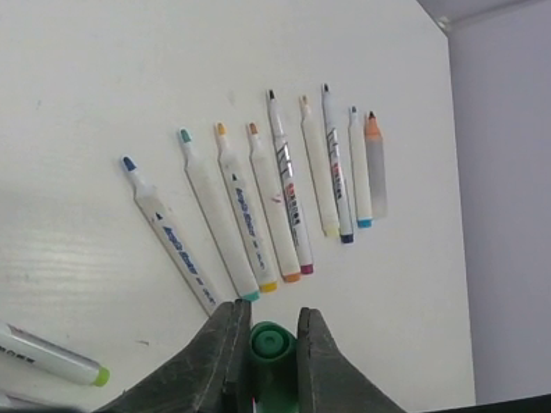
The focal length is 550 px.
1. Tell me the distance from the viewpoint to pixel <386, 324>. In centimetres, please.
51.6
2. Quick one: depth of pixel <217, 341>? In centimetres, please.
11.0
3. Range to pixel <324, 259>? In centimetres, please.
43.4
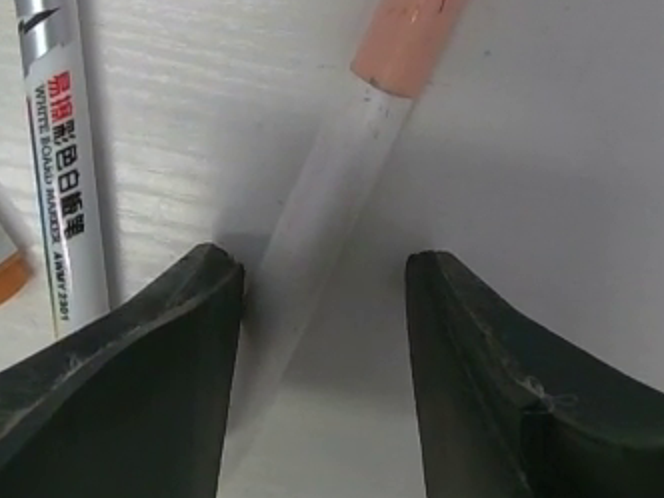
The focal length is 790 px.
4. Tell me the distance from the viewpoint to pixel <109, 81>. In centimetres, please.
14.1
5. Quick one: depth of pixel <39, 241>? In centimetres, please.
15.3
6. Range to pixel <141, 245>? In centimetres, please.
15.2
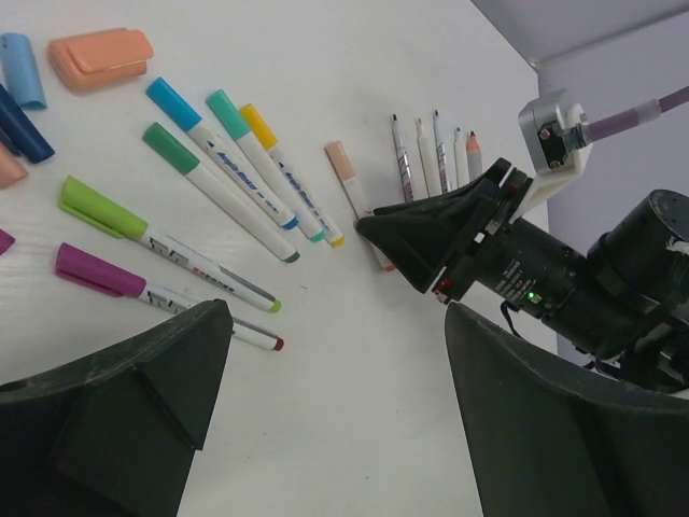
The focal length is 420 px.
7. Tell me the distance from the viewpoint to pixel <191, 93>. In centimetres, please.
25.4
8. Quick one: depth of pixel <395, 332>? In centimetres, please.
38.9
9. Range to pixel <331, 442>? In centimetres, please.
31.9
